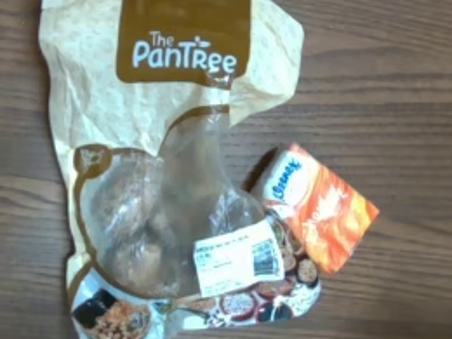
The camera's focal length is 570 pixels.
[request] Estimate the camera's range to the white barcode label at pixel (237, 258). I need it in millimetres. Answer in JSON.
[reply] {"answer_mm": 308}
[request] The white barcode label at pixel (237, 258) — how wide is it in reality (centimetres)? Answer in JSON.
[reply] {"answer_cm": 3.1}
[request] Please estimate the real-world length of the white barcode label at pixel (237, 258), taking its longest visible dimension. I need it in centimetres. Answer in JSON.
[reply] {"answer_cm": 4.6}
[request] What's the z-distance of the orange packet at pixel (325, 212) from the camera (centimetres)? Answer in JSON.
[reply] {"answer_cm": 35.0}
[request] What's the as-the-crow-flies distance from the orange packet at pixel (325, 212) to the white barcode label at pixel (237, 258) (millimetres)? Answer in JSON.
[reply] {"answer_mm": 77}
